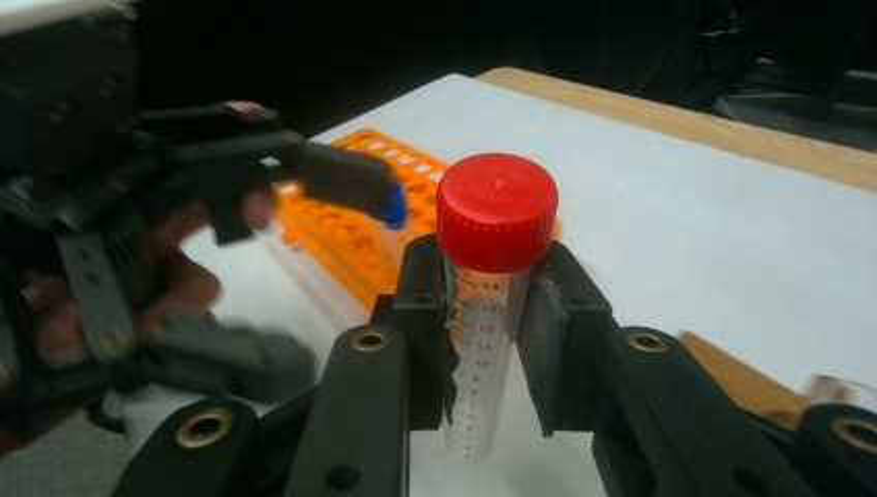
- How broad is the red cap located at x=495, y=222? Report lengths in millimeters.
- about 17 mm
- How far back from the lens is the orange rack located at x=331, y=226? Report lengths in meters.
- about 0.327 m
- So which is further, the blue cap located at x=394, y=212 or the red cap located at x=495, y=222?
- the blue cap
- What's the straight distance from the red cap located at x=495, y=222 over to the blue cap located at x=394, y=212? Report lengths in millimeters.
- about 149 mm
